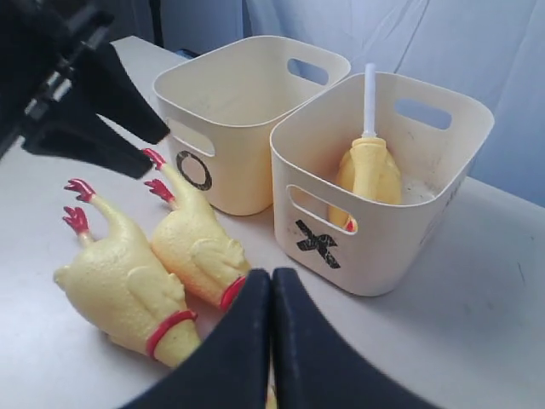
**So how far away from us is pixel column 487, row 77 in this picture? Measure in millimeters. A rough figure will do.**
The distance between the lens and pixel column 487, row 77 is 652 millimeters.

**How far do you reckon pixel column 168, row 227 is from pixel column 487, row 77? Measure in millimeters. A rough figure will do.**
Taking depth into account, pixel column 168, row 227 and pixel column 487, row 77 are 538 millimeters apart.

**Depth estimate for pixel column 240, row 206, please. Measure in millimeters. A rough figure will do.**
From where the picture was taken, pixel column 240, row 206 is about 518 millimeters away.

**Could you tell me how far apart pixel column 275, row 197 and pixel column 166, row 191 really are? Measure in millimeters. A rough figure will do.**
distance from pixel column 275, row 197 to pixel column 166, row 191 is roughly 163 millimeters

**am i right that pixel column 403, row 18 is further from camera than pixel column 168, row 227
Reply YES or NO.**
YES

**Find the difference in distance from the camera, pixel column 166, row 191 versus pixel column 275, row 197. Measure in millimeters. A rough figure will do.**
Relative to pixel column 275, row 197, pixel column 166, row 191 is further back by 89 millimeters.

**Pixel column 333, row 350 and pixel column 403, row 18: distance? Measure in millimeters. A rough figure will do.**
The distance from pixel column 333, row 350 to pixel column 403, row 18 is 728 millimeters.

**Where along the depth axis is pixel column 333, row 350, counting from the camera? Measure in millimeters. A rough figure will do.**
Measured from the camera, pixel column 333, row 350 is 76 millimeters away.

